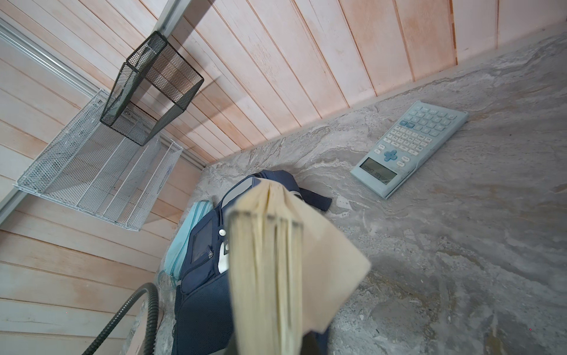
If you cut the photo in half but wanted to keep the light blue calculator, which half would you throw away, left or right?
left

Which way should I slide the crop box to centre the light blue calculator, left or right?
right

